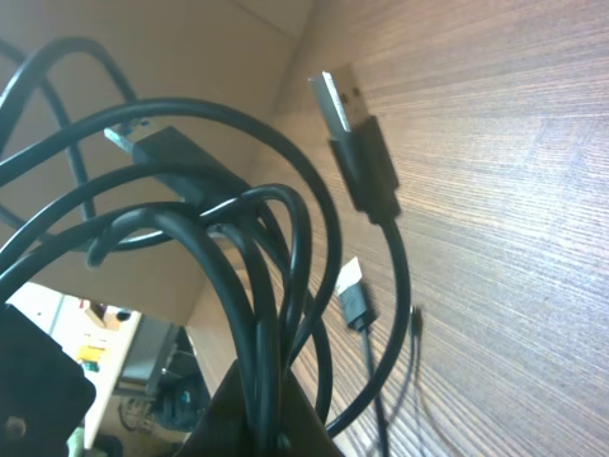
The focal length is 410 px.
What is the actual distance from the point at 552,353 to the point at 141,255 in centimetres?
74.5

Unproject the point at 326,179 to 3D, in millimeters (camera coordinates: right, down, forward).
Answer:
(30, -70, 595)

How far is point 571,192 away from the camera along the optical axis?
309 mm

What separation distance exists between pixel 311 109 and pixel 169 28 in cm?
31.4

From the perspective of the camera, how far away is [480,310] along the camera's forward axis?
0.337 metres

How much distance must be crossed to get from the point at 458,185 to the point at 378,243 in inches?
4.12

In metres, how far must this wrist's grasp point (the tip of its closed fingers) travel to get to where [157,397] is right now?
2.492

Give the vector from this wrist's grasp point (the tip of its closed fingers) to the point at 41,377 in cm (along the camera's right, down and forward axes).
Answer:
(-8.4, 1.9, 4.3)

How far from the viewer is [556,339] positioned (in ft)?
0.941

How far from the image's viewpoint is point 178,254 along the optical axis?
0.865 metres

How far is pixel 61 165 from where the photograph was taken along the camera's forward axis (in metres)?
0.708

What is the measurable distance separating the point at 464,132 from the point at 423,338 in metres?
0.197

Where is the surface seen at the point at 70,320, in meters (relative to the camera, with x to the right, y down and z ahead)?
(-1.318, 0.519, 2.186)

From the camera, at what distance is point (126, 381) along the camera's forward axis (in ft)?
7.576

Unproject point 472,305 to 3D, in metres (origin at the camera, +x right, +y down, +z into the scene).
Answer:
(0.134, 0.062, 0.345)

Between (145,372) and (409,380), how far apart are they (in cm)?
234.5

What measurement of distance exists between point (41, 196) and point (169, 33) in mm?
384

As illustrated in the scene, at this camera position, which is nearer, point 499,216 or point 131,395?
point 499,216

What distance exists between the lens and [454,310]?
35.6 cm

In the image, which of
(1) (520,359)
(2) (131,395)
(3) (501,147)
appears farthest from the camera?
(2) (131,395)

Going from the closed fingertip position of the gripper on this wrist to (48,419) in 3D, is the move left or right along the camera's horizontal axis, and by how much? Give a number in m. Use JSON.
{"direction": "left", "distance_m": 0.078}

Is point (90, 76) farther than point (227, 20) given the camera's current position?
No

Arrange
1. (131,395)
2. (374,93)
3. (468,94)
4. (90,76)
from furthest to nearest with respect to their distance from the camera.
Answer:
(131,395), (90,76), (374,93), (468,94)

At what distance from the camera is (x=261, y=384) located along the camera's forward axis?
7.4 centimetres

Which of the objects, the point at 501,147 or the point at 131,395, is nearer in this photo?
the point at 501,147

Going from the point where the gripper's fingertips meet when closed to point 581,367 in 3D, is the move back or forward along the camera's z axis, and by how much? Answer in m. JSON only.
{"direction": "forward", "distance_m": 0.176}

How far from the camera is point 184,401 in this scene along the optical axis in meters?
2.121
